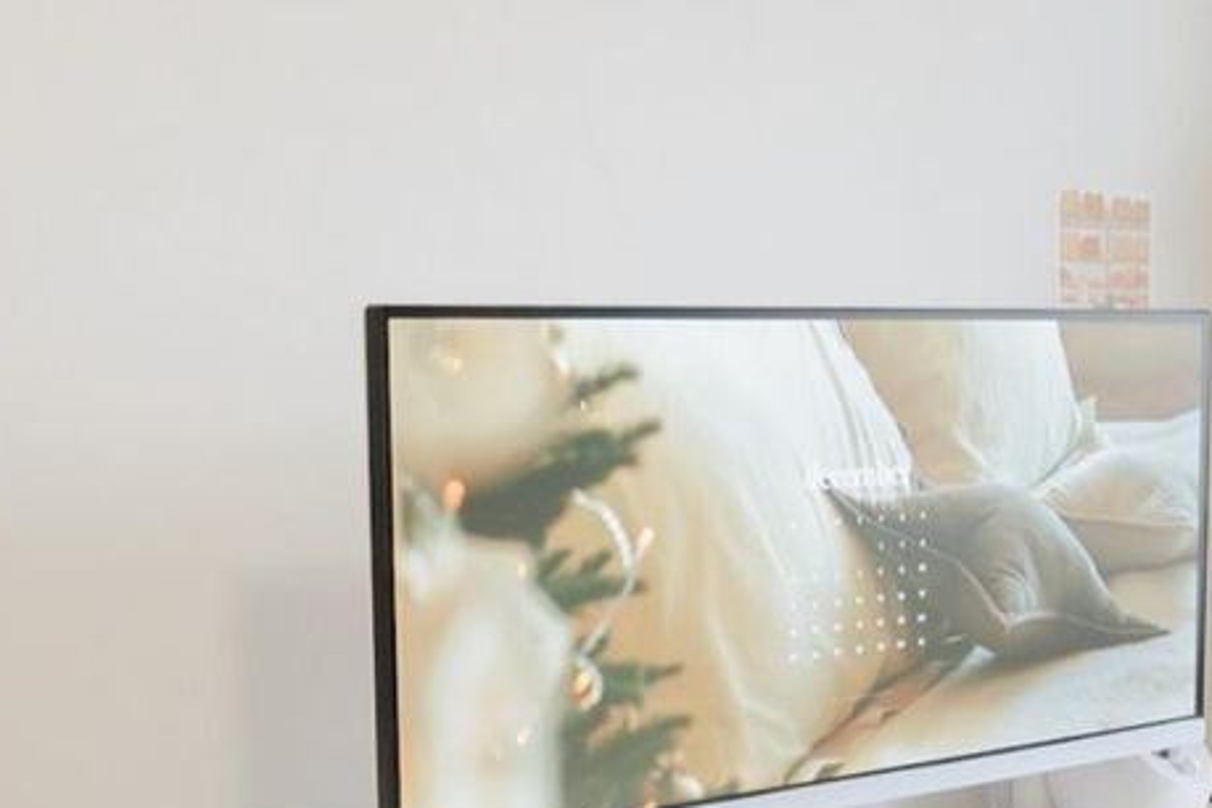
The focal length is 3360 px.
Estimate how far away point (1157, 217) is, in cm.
284.7
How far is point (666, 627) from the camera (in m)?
2.178
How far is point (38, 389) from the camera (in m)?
2.115
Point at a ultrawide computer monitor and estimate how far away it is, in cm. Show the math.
Pixel: (772, 563)
Edges: (376, 608), (1202, 510)
Size in pixels = √((1202 − 376)² + (608 − 510)²) = 832 px
True size ≈ 55.2 cm
Distance from the camera = focal length × true size / size in pixels = 3360 × 55.2 / 832 = 222.9 cm
